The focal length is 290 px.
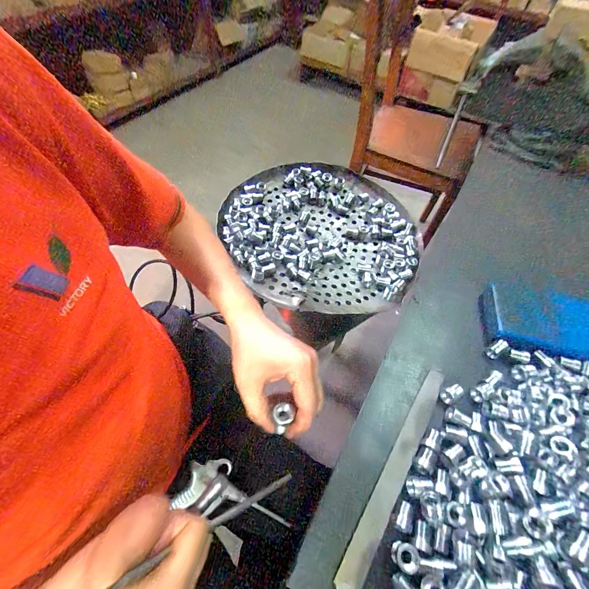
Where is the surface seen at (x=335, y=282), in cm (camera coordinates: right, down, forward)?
(7.5, -2.2, 52.2)

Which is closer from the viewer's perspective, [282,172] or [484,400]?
[484,400]

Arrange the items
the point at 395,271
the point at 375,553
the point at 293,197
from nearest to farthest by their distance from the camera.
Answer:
the point at 375,553 < the point at 395,271 < the point at 293,197

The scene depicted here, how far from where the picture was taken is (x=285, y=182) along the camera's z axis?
0.634 meters

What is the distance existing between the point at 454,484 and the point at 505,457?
2.54 inches

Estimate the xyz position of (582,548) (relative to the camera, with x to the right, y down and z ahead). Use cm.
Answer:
(24.8, 21.9, 24.6)

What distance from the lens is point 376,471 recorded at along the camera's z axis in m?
0.323

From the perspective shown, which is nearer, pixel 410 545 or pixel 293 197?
pixel 410 545

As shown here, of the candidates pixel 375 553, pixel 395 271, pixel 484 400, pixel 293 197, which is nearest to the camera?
pixel 375 553

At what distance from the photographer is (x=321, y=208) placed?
0.620m

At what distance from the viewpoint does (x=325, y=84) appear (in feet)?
1.182

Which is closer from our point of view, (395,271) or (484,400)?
(484,400)

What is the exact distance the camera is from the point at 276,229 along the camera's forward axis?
0.556 metres

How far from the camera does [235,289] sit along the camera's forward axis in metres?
0.306

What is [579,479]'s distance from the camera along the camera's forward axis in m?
0.288

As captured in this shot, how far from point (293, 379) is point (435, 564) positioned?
22.2 cm

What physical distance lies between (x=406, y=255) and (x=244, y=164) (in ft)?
1.195

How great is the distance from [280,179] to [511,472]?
0.613 metres

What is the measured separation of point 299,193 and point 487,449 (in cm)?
52.8

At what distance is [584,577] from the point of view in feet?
0.820

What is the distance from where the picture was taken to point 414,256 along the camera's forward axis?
531 millimetres

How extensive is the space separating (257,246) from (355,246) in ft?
0.655

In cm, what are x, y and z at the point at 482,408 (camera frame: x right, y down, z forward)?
(23.3, 14.1, 35.4)
